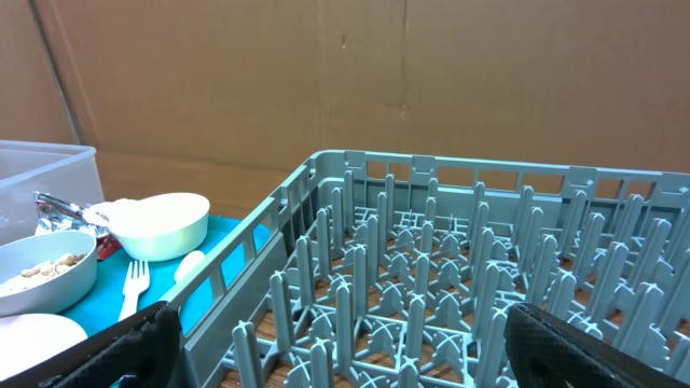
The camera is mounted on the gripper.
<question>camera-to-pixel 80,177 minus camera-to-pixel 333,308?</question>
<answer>194 millimeters</answer>
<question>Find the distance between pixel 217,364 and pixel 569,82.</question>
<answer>551 millimeters</answer>
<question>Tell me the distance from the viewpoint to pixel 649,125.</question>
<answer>473 millimeters</answer>
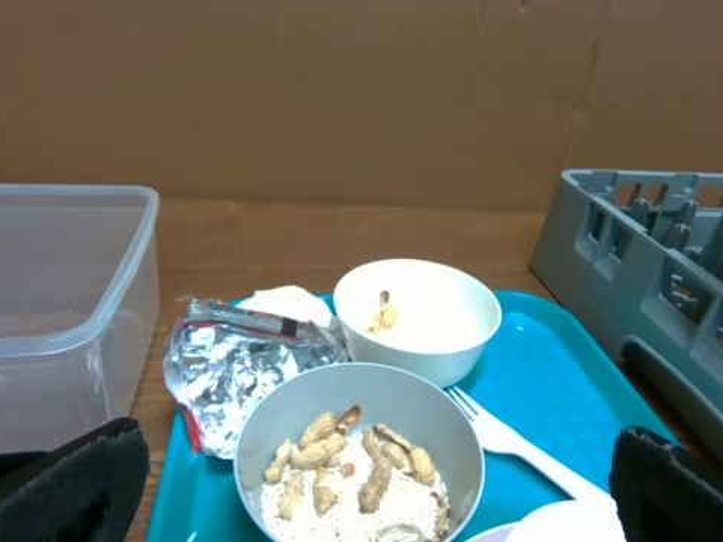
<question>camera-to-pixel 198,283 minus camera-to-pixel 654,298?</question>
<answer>95 millimeters</answer>
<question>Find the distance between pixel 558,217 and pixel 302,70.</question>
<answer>317 millimeters</answer>
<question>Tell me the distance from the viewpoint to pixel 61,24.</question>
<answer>511 millimeters</answer>
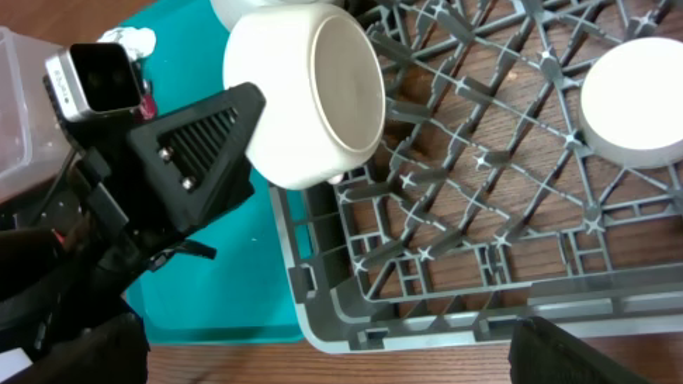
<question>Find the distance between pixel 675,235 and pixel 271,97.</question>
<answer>289 millimeters</answer>
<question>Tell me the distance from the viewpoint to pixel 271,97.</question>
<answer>240 millimeters</answer>
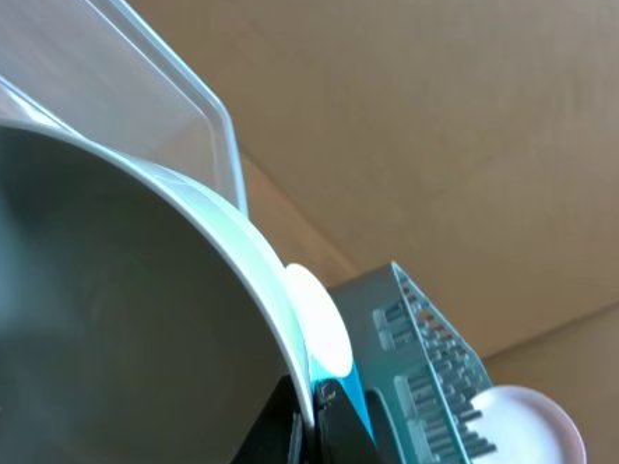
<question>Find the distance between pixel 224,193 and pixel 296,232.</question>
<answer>378 millimeters</answer>
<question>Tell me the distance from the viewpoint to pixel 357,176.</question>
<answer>719 millimeters</answer>
